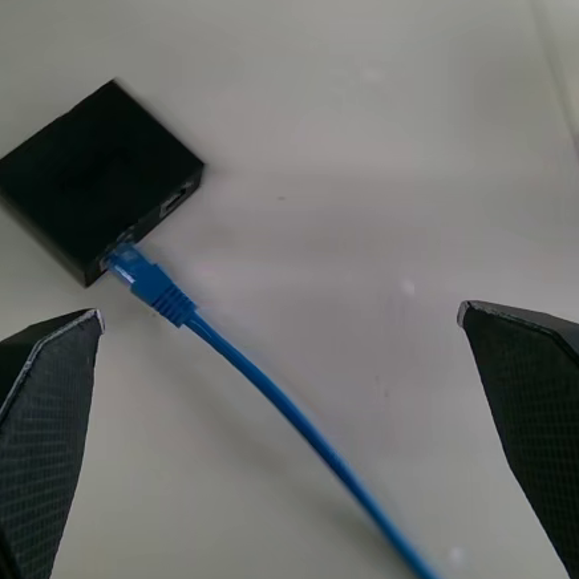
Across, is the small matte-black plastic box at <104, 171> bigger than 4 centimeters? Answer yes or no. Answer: Yes
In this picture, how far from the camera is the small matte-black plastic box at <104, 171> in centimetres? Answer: 16.8 centimeters
